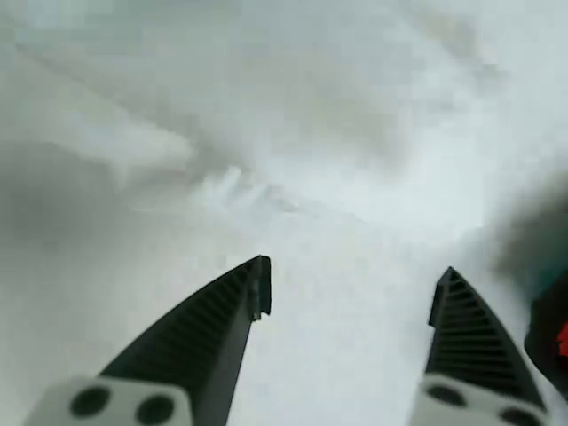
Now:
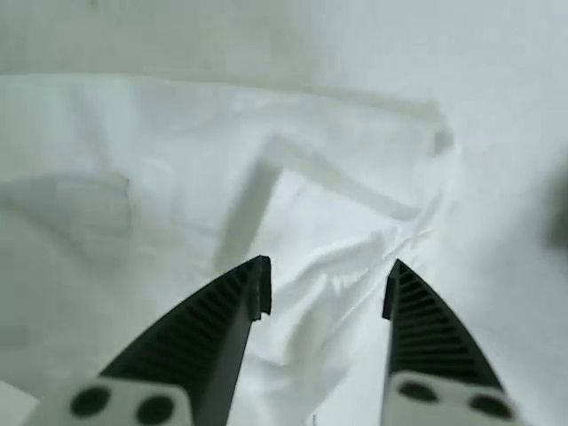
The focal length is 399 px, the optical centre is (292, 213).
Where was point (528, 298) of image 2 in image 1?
hidden
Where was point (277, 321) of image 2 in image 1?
hidden
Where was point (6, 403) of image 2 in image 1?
out of view
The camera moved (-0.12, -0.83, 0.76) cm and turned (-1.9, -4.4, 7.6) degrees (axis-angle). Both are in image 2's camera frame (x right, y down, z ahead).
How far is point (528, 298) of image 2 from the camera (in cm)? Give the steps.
In image 1: hidden, so can't triangulate
Depth: about 19.4 cm
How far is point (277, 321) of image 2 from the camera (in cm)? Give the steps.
In image 1: hidden, so can't triangulate
Depth: about 20.2 cm
